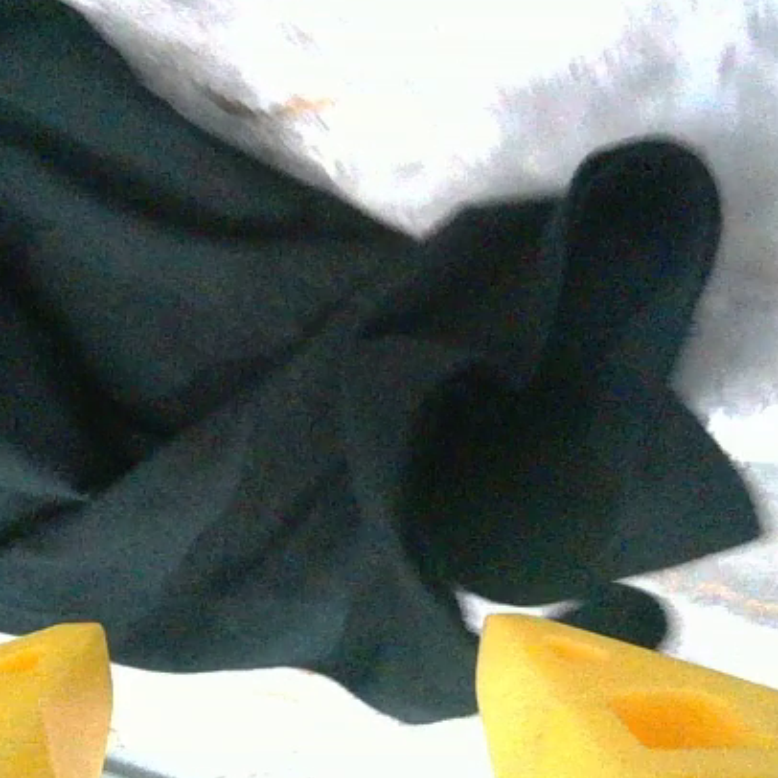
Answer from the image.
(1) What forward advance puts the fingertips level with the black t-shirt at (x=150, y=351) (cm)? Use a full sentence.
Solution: Only counting the approach direction, the black t-shirt at (x=150, y=351) is forward of the fingertip plane by 15cm.
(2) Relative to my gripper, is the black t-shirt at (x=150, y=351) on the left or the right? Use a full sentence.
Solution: To grasp the black t-shirt at (x=150, y=351), the jaws have to slide left.
